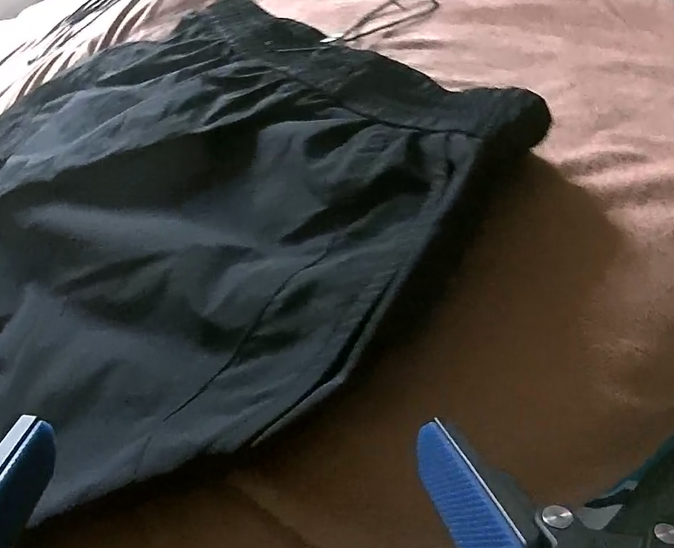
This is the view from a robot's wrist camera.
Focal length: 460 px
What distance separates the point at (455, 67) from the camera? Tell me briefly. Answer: Close to 0.242 meters.
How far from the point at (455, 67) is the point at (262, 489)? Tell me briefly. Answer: Best guess: 0.232 meters.
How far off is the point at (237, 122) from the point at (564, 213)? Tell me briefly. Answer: About 0.153 meters, straight-line.
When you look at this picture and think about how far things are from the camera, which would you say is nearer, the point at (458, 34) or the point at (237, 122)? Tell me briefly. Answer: Going with the point at (237, 122).
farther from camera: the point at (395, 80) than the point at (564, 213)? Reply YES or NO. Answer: YES
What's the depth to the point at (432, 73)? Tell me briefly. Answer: 0.241 meters from the camera.
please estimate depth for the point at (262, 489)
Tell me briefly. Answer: The depth is 0.129 meters.
